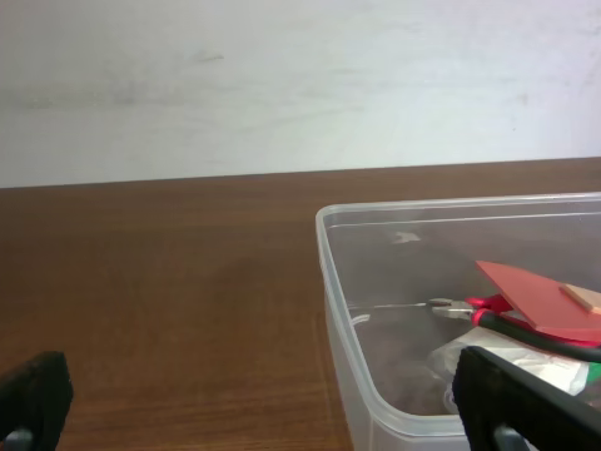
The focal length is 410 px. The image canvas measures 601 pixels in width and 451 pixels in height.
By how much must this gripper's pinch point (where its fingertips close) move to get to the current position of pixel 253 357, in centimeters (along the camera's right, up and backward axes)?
(-2.8, -6.9, -22.1)

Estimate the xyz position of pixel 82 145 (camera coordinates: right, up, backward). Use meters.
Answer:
(-0.327, 0.119, -0.580)

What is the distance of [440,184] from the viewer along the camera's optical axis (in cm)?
59.4

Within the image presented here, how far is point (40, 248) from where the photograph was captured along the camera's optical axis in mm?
447

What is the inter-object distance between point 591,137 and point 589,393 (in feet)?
1.689

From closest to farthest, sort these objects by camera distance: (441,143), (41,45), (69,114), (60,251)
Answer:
(60,251) → (41,45) → (69,114) → (441,143)

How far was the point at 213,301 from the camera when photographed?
0.373 meters

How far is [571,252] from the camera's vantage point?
358 millimetres

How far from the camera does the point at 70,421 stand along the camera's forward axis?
26.2 cm

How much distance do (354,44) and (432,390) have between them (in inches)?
17.66

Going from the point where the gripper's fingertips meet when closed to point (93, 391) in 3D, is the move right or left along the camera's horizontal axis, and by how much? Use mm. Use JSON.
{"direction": "left", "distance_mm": 142}

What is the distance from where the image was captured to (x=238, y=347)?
0.324 m

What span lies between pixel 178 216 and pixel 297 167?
0.209 m

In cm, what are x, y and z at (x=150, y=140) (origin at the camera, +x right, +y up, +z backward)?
(-22.3, 12.6, -58.8)

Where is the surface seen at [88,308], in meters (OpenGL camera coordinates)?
(-0.197, -0.078, -0.361)

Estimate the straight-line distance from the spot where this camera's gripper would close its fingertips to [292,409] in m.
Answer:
0.206

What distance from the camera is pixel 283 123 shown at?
59.9 centimetres

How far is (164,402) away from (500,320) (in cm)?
23.9

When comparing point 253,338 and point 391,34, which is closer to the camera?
point 253,338

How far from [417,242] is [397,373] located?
102 millimetres

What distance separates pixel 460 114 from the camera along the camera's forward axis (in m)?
0.625

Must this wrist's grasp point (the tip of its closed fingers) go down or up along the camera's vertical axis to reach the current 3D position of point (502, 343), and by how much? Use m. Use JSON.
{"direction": "down", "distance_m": 0.044}

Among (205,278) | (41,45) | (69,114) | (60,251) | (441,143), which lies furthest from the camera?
(441,143)

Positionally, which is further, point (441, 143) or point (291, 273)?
point (441, 143)

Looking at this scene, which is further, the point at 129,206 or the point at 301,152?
the point at 301,152

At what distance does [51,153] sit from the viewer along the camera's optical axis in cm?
57.9

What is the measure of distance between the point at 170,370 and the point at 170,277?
12.2 cm
